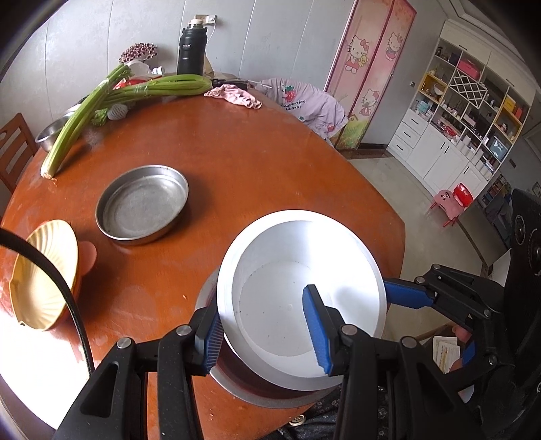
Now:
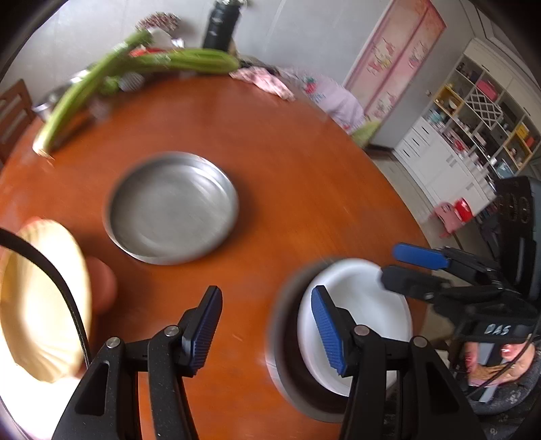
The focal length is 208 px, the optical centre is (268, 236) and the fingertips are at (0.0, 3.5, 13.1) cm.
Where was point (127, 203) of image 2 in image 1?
[112, 206]
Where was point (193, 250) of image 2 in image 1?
[156, 232]
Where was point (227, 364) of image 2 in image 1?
[174, 318]
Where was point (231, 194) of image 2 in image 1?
[186, 189]
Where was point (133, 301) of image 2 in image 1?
[111, 271]
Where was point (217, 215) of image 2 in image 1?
[176, 206]
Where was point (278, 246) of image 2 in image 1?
[226, 228]
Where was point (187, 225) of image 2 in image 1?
[153, 216]
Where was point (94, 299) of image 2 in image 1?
[80, 266]
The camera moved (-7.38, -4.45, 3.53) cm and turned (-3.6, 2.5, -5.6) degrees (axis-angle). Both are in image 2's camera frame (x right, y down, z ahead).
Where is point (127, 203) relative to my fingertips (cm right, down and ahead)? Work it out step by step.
In image 1: (112, 206)
Lens distortion: too large to triangulate
Depth by eye: about 18.9 cm
Right of the camera: about -15.5 cm
Down from the camera: about -3.6 cm
From the fingertips = (right, down, depth) - fingertips = (-15.5, -3.6, 18.9) - (0.0, 3.5, 13.1) = (-15.5, -7.1, 5.8) cm
Would the fingertips close on that exact spot? no
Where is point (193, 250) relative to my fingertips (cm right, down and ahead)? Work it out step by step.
In image 1: (156, 232)
Lens distortion: too large to triangulate
Depth by eye: about 17.2 cm
Right of the camera: about -6.4 cm
Down from the camera: about 1.2 cm
From the fingertips = (right, down, depth) - fingertips = (-6.4, 1.2, 17.2) - (0.0, 3.5, 13.1) = (-6.4, -2.3, 4.1) cm
Would the fingertips close on that exact spot? no
